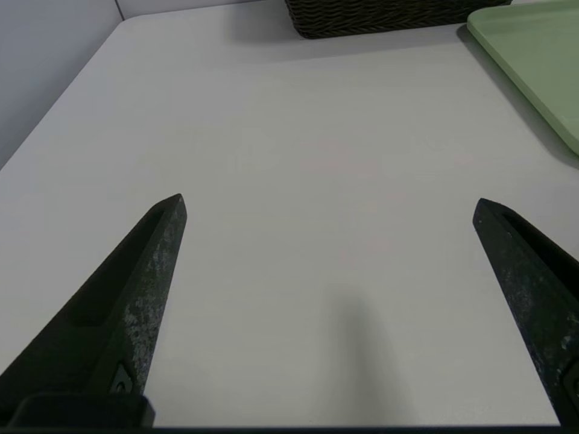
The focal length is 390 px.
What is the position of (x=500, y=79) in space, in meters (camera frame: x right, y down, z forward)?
(0.179, -0.117, 0.324)

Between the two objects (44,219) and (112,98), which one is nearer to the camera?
(44,219)

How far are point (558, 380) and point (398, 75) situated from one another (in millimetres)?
316

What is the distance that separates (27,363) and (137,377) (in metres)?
0.022

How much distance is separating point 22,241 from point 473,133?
1.045ft

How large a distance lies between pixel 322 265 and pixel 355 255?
0.019 metres

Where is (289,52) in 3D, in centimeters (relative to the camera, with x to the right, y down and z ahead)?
(0.0, -17.6, 41.5)

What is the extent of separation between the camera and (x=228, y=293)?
20.7 cm

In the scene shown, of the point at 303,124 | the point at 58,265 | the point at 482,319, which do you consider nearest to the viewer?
the point at 482,319

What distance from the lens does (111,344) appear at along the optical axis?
73mm

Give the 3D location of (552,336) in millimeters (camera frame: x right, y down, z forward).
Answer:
(58, 26, 83)

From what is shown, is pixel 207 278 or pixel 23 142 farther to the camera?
pixel 23 142

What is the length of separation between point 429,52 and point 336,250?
0.264 meters

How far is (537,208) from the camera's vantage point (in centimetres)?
21.9

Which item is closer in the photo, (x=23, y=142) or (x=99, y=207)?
(x=99, y=207)

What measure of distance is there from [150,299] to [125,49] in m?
0.480

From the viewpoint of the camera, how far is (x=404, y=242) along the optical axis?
0.706 ft

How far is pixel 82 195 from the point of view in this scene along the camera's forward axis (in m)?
0.284

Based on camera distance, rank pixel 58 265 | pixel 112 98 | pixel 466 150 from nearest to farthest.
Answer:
1. pixel 58 265
2. pixel 466 150
3. pixel 112 98

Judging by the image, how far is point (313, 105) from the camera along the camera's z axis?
331 mm

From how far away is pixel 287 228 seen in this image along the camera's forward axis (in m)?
0.234

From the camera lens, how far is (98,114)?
370 mm

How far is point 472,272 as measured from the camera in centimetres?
19.6
